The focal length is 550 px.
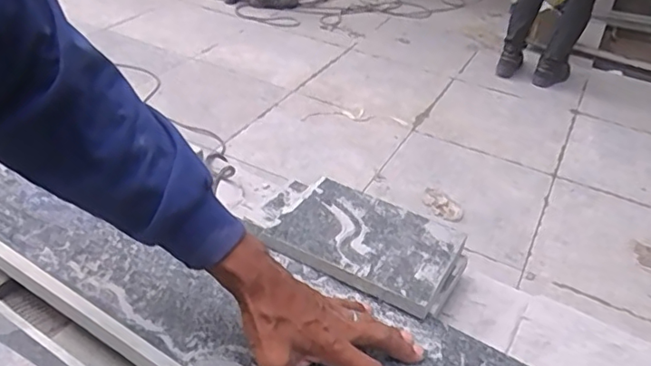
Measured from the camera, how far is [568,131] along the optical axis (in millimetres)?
2460

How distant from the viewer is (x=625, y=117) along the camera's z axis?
2546mm

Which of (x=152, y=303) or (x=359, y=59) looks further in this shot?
(x=359, y=59)

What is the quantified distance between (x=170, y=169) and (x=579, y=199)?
1950 mm

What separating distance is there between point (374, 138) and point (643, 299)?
43.87 inches

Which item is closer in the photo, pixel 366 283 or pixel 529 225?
pixel 366 283

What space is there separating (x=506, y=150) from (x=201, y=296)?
1.928 meters

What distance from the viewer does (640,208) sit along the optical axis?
200.7 cm

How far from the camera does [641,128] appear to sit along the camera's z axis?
2.478 m

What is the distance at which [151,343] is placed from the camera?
1.620 feet

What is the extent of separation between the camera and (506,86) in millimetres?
2775

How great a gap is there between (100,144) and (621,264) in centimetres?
177.1

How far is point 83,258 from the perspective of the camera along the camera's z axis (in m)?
0.573

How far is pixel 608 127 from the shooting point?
8.151ft

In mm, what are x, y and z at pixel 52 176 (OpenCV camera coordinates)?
(-207, -5, 415)

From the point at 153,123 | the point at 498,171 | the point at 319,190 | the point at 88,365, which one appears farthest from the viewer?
the point at 498,171

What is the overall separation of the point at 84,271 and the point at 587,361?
521 millimetres

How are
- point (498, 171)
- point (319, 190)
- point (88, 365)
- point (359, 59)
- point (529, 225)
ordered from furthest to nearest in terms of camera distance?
point (359, 59)
point (498, 171)
point (529, 225)
point (319, 190)
point (88, 365)

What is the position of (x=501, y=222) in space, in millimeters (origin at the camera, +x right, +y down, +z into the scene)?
(610, 136, 1900)

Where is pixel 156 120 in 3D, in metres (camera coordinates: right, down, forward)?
(-0.136, -0.050, 0.440)

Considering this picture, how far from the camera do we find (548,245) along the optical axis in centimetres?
181.6

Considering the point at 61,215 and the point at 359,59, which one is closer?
the point at 61,215

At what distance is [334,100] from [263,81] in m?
0.343
